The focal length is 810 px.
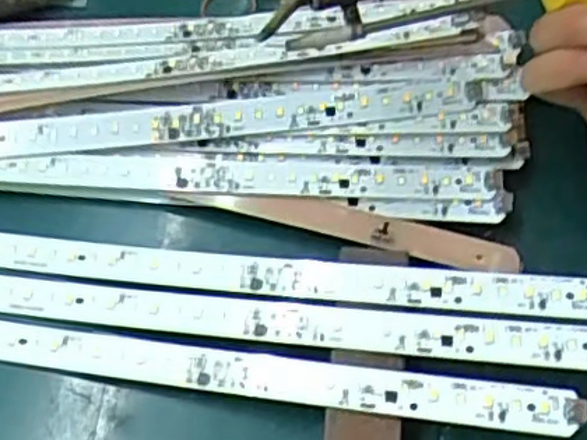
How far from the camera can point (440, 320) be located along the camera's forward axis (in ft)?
1.068

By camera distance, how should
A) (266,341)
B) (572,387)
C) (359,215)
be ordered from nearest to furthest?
(572,387) < (266,341) < (359,215)

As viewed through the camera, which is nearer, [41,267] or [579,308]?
[579,308]

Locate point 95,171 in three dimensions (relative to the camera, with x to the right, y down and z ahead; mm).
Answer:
(-96, -24, 392)

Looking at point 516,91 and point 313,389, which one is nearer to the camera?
point 313,389

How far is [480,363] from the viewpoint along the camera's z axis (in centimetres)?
31.4

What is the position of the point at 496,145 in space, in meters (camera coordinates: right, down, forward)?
(0.092, -0.034, 0.371)

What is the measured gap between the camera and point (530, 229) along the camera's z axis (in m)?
0.368

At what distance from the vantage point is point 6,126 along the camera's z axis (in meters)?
0.394

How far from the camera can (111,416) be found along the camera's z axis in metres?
0.335

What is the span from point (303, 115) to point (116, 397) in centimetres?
15.5

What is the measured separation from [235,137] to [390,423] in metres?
0.156

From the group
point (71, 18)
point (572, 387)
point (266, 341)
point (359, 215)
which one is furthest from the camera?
point (71, 18)

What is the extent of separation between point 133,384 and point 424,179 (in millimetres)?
157

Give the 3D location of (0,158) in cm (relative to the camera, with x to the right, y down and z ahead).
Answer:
(-14.3, -3.0, 39.2)

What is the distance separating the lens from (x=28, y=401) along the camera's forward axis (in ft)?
1.114

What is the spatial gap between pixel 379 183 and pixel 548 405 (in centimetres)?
12.5

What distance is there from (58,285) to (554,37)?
23.8 cm

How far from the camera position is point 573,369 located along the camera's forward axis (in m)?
0.307

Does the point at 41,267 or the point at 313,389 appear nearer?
the point at 313,389

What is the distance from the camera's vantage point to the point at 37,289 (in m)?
0.363

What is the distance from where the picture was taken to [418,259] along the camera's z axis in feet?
1.162

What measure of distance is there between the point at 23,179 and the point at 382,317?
18.9 cm
